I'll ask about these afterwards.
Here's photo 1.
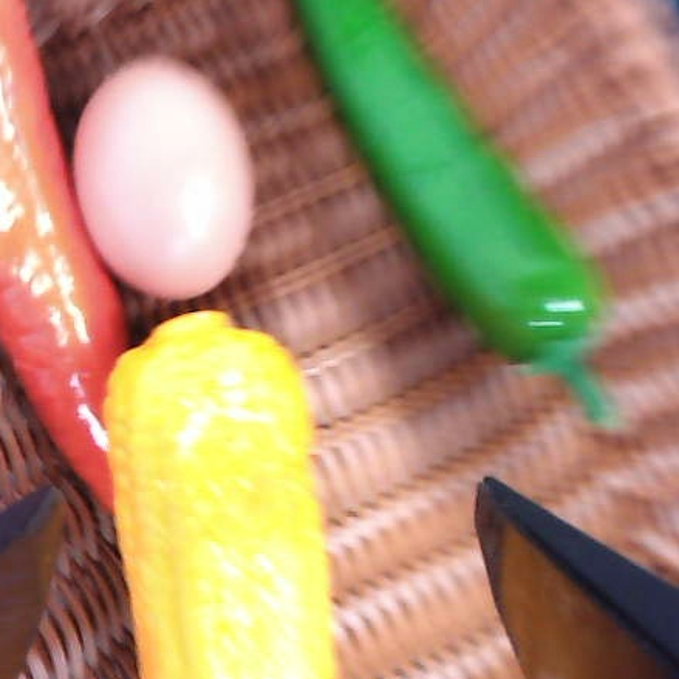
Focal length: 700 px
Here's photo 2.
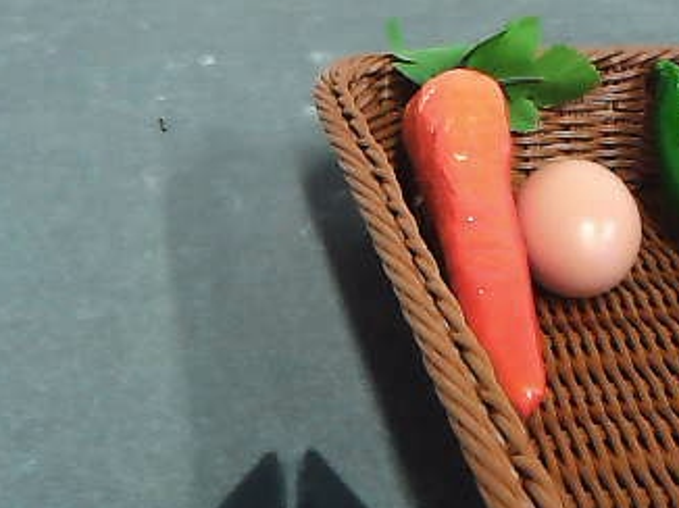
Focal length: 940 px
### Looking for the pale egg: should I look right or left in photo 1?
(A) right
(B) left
(B)

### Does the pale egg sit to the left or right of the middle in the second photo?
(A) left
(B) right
(B)

